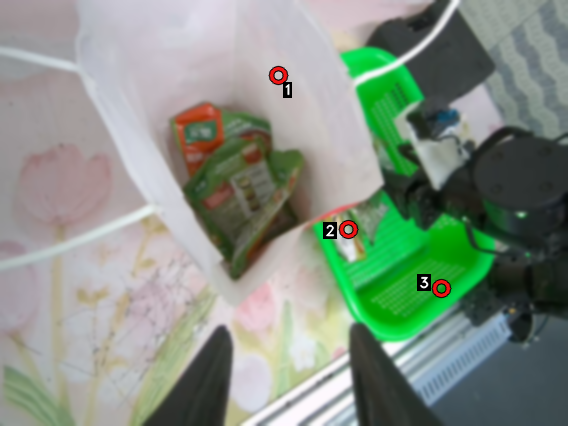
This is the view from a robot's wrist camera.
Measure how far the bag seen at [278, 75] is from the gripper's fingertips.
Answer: 224 mm.
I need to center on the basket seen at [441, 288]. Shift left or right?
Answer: Right.
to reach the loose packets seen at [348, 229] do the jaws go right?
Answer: Yep.
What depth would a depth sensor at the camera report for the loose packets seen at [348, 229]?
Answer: 320 mm.
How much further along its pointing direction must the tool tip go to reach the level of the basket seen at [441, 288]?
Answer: 205 mm.
